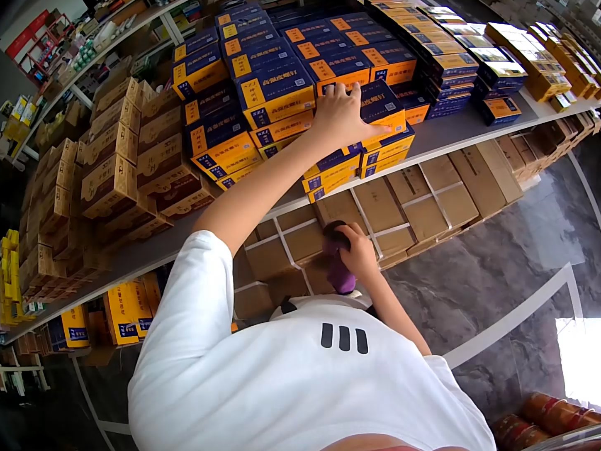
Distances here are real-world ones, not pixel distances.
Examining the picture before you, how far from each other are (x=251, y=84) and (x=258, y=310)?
2.414 ft

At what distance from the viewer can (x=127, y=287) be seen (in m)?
1.179

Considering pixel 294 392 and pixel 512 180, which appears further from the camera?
pixel 512 180

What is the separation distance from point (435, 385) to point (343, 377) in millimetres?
121

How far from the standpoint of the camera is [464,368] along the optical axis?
129.1cm

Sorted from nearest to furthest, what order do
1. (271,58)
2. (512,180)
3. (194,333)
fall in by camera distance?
(194,333), (271,58), (512,180)

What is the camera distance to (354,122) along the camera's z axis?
0.359 m

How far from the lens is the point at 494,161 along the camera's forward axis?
80.3 centimetres

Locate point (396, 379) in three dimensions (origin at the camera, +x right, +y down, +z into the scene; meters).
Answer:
(0.102, 0.174, 0.232)

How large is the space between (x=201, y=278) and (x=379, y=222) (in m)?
0.661

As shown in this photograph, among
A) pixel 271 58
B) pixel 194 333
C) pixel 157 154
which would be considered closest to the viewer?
pixel 194 333

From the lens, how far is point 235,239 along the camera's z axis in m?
0.375

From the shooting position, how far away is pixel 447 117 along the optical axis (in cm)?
59.9

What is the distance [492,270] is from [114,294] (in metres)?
2.412

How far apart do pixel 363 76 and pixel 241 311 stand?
2.662 ft

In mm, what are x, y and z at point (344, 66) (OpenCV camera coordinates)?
(91, -359, 486)

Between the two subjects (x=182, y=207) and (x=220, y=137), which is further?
(x=182, y=207)

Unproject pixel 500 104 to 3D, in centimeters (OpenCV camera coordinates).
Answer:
(59.6, -37.6, 53.1)

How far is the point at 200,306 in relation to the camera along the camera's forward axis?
0.258m

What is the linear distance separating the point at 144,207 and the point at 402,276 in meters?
1.525

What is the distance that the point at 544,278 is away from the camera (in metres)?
1.324

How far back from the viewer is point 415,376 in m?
0.239

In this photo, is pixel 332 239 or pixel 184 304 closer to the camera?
pixel 184 304
